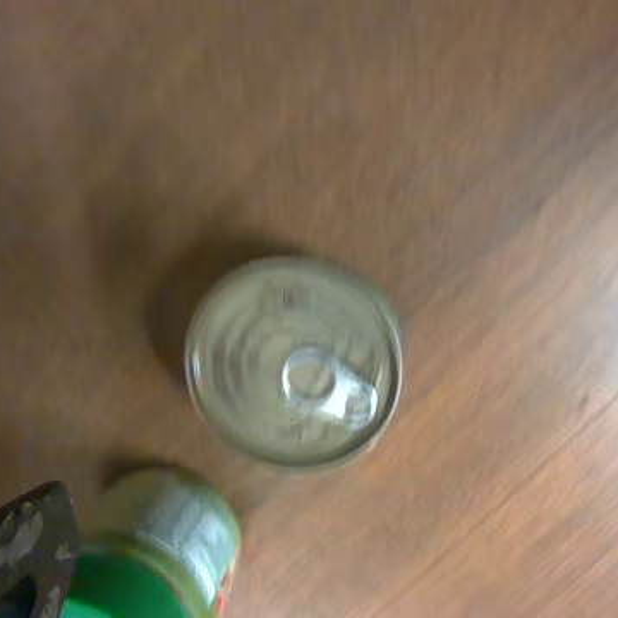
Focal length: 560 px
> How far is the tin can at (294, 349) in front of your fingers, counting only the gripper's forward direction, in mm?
98
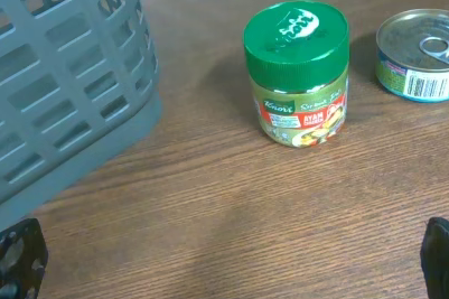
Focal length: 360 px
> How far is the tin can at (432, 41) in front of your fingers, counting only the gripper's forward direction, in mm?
196
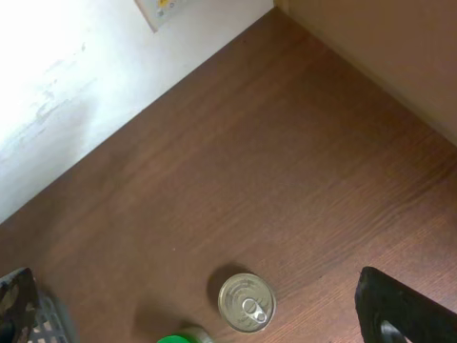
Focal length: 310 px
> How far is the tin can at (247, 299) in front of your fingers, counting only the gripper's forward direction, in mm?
232
